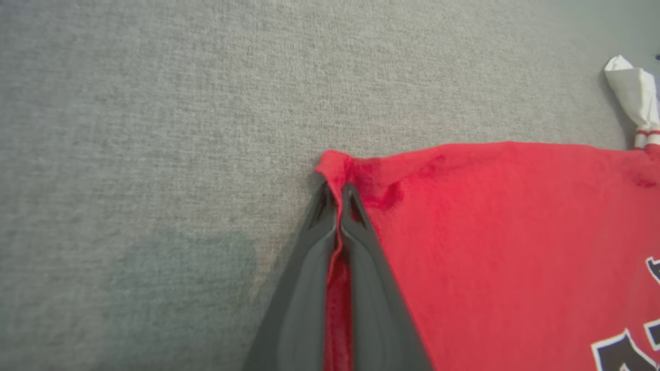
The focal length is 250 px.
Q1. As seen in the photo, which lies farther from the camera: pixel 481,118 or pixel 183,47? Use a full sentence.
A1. Measured from the camera, the farther of pixel 481,118 and pixel 183,47 is pixel 481,118.

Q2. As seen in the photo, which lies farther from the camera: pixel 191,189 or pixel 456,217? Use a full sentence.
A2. Measured from the camera, the farther of pixel 191,189 and pixel 456,217 is pixel 456,217.

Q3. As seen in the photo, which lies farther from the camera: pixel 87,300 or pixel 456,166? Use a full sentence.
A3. Measured from the camera, the farther of pixel 87,300 and pixel 456,166 is pixel 456,166.

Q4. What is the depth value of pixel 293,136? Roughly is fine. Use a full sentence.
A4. Looking through the camera, pixel 293,136 is about 0.09 m away.

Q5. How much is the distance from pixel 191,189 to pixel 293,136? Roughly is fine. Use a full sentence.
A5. The distance from pixel 191,189 to pixel 293,136 is 0.04 m.

